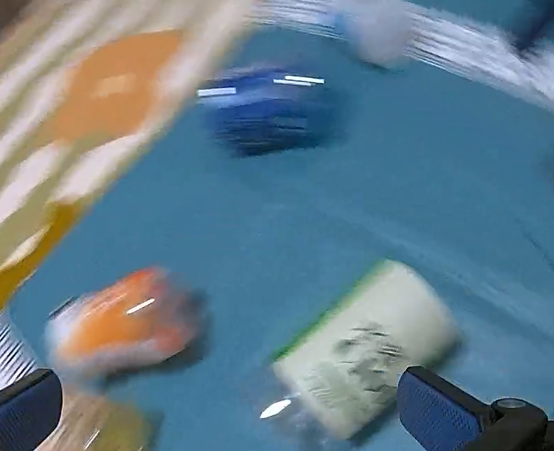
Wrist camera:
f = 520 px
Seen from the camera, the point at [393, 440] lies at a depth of 27cm.
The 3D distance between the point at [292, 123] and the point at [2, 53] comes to 105cm.
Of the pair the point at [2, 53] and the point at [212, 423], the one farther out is the point at [2, 53].
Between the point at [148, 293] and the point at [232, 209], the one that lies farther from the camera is the point at [232, 209].
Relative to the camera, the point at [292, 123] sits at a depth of 41cm.
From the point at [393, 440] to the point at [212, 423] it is 11cm.
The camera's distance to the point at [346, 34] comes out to 42cm.
